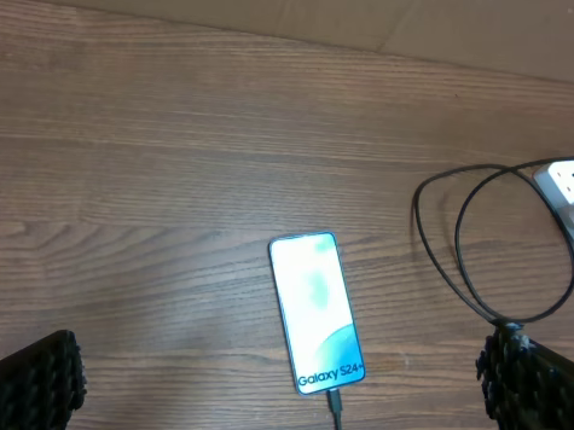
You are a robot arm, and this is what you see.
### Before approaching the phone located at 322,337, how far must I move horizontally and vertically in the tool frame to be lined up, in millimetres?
Right by 52 mm, then down by 217 mm

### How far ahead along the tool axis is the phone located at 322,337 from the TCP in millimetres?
About 233 mm

